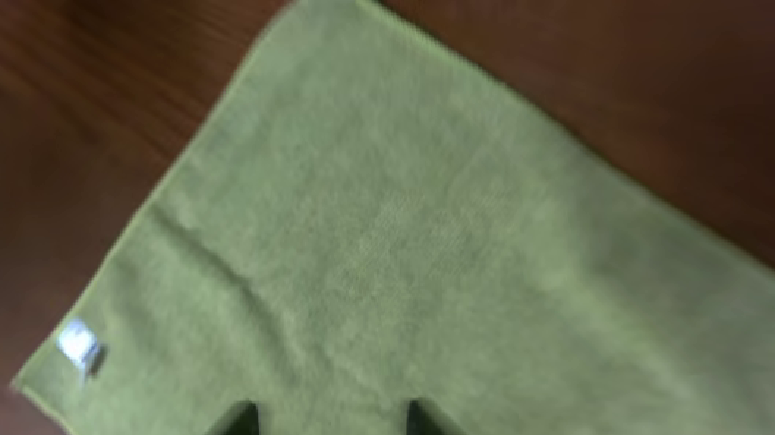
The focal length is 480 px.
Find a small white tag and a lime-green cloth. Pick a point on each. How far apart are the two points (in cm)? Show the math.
Small white tag: at (78, 343), depth: about 29.1 cm
Lime-green cloth: at (387, 248), depth: about 23.7 cm
Gap in the image plane: about 19.2 cm
Depth gap = 29.1 - 23.7 = 5.4 cm
Total distance = sqrt(gap in the image plane^2 + depth gap^2) = sqrt(19.2^2 + 5.4^2) = 19.9 cm
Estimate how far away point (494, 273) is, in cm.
22.3
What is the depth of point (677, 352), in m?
0.202
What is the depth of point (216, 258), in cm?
26.4
